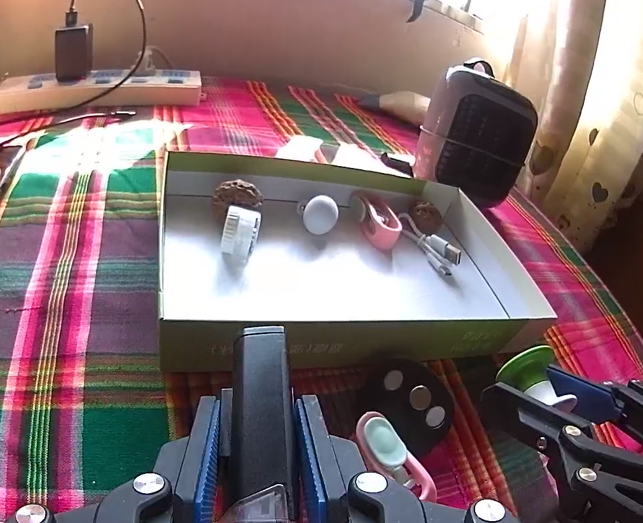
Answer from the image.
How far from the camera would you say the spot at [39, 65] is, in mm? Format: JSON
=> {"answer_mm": 410}
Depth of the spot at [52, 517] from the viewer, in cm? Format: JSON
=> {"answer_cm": 5.1}
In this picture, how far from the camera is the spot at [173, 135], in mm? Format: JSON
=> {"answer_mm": 328}
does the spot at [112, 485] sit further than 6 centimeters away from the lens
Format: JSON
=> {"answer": true}
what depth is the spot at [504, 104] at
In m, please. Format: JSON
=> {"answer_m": 0.324}
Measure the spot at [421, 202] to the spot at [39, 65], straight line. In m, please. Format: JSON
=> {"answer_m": 0.546}
